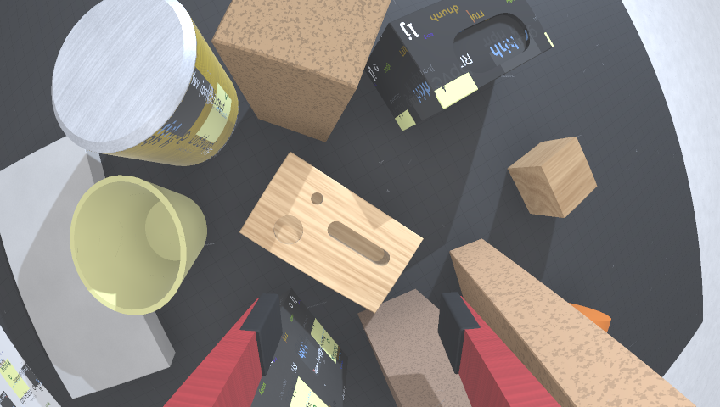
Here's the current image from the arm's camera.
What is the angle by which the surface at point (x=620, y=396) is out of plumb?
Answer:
0°
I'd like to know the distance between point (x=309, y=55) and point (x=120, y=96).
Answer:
7.9 cm
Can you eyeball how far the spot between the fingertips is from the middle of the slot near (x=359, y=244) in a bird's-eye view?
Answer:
2.2 cm
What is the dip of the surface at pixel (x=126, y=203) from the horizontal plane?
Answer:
82°
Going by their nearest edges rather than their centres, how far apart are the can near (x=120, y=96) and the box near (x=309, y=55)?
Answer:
1.4 cm
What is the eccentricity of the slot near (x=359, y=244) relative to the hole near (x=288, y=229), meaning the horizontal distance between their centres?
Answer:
4.1 cm
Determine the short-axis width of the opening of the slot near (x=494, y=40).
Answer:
2.7 cm
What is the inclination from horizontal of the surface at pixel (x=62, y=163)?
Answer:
11°
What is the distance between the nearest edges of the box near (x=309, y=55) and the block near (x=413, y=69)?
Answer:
1.5 cm
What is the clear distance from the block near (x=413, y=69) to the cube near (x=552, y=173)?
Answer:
6.6 cm
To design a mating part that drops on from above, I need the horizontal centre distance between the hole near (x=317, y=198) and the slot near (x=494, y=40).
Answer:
13.1 cm
